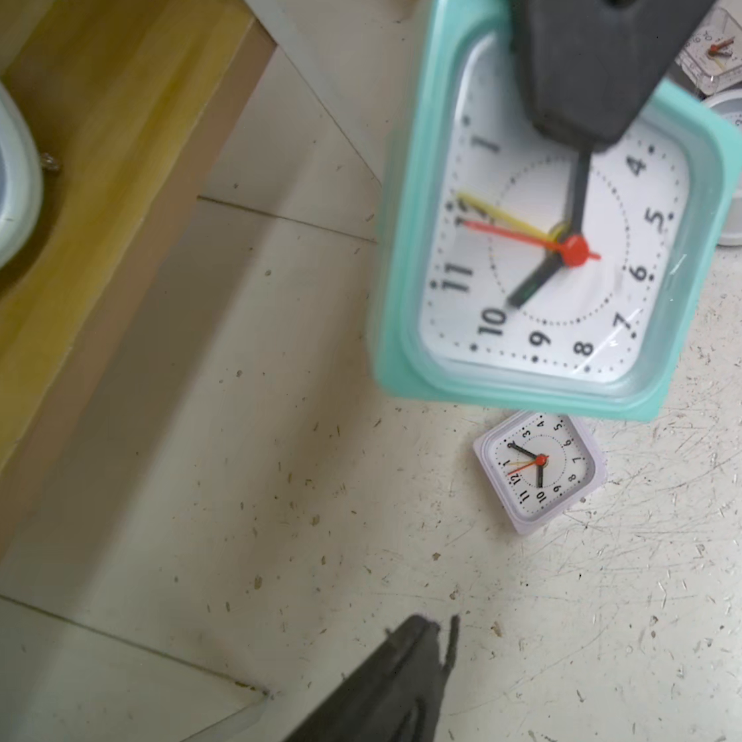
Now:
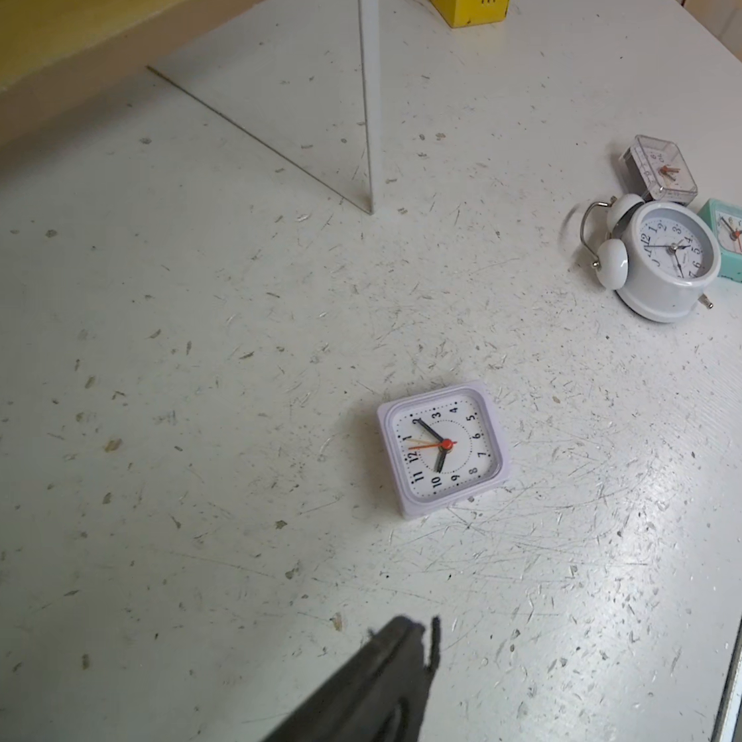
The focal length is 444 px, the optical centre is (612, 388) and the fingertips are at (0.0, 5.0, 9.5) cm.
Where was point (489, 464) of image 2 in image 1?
[585, 467]
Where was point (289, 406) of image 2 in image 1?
[417, 456]
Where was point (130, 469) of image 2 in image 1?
[330, 535]
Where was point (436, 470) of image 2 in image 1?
[538, 486]
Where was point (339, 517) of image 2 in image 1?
[476, 541]
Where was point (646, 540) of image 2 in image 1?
out of view
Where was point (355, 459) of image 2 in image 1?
[477, 488]
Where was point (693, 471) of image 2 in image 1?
out of view
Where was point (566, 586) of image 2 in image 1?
[696, 566]
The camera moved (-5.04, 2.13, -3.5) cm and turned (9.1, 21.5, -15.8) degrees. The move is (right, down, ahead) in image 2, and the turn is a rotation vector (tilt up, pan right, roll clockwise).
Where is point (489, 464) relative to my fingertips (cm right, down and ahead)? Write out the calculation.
In image 1: (585, 467)
Lens distortion: small
Corrected for the turn = (585, 467) rotated by (-9.1, -21.5, 15.8) degrees = (366, 518)
Disparity in x = 366 − 489 = -123 px
Pixels from centre = 366 − 612 = -246 px
Depth = (focal length × move right − pixels from centre × move ahead) / disparity = (444 × (-5.04) − (-246) × (-3.5)) / (-123) = (-2237.76 − 861) / (-123) = -3098.76 / (-123) = 25.2 cm
Right of the camera ≈ -7.0 cm
Down from the camera ≈ 4.0 cm
Offset = (right, down, depth) − fingertips = (-7.0, 4.0, 25.2) − (0.0, 5.0, 9.5) = (-7.0, -1.0, 15.7) cm
If I closed now, would that point be between the fingertips? no
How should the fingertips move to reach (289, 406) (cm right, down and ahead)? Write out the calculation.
In image 1: (417, 456)
Lens distortion: small
Corrected for the turn = (417, 456) rotated by (-9.1, -21.5, 15.8) degrees = (125, 459)
Disparity in x = 125 − 289 = -164 px
Pixels from centre = 125 − 612 = -487 px
Depth = (focal length × move right − pixels from centre × move ahead) / disparity = (444 × (-5.04) − (-487) × (-3.5)) / (-164) = (-2237.76 − 1704.5) / (-164) = -3942.26 / (-164) = 24.0 cm
Right of the camera = (x − centre x) × depth / focal length = (289 − 612) × 24.0 / 444 = -17.5 cm
Down from the camera = (y − centre y) × depth / focal length = (406 − 388) × 24.0 / 444 = 1.0 cm
Offset = (right, down, depth) − fingertips = (-17.5, 1.0, 24.0) − (0.0, 5.0, 9.5) = (-17.5, -4.0, 14.5) cm
If I closed now, would that point be between the fingertips? no
